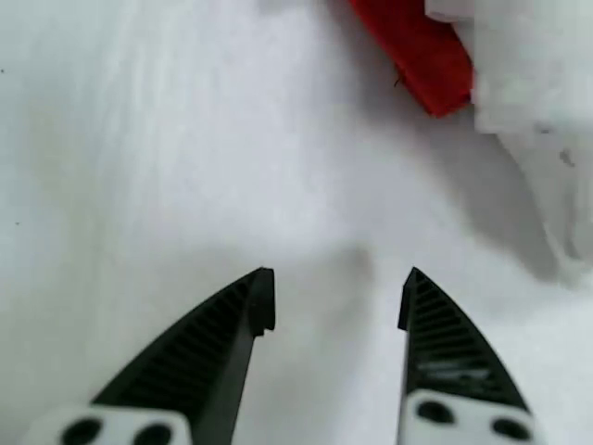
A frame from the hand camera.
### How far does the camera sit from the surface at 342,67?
0.145 meters

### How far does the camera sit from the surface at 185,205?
0.143 meters

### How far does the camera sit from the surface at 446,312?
0.106 meters

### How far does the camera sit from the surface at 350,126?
0.143 meters

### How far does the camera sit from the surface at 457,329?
0.099 meters

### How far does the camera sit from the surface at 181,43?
0.148 meters

